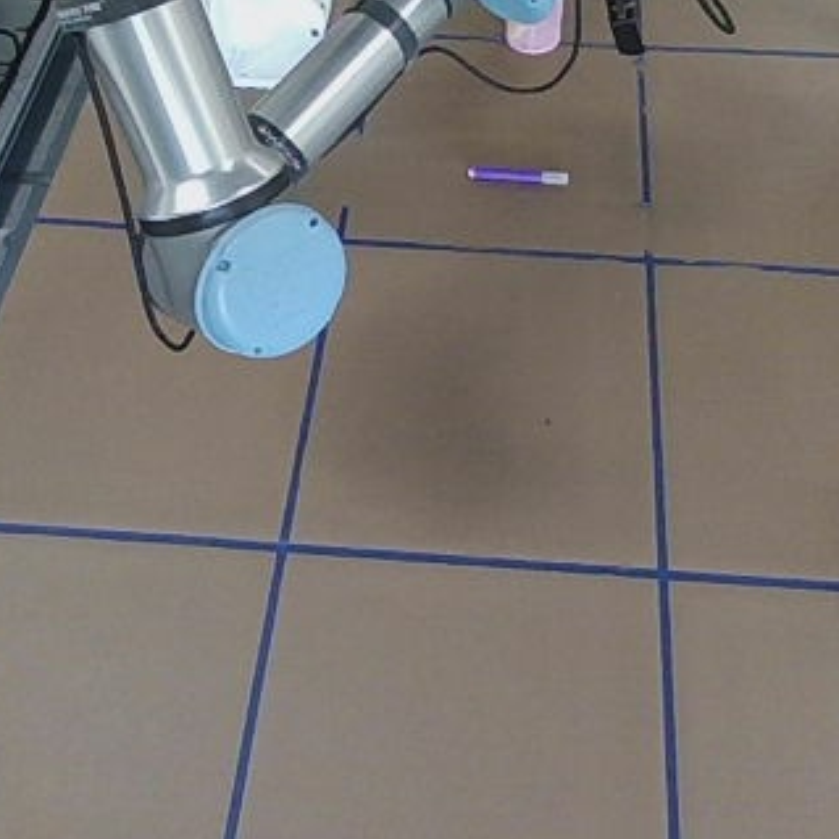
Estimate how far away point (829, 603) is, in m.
0.990
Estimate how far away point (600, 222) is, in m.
1.272
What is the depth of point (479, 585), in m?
1.001
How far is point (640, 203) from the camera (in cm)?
129.4
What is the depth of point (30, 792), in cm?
89.2
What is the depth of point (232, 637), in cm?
97.3
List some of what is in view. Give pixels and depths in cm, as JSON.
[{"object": "purple highlighter pen", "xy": [495, 174], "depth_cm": 131.4}]
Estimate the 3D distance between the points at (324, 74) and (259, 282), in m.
0.272
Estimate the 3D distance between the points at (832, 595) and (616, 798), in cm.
30.0
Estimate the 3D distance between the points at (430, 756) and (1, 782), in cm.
39.6
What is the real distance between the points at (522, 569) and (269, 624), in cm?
26.2
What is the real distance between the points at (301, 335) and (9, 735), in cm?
53.5
